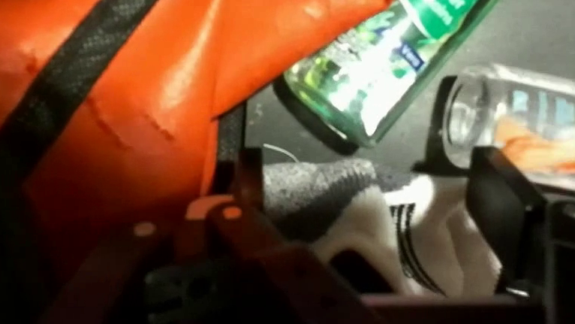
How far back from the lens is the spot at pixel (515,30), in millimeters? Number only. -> 199
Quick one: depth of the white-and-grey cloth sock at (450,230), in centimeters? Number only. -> 18.1
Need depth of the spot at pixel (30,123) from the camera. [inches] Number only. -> 5.3
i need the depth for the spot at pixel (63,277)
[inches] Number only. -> 4.2
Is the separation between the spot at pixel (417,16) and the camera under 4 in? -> no
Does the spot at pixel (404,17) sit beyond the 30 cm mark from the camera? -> no
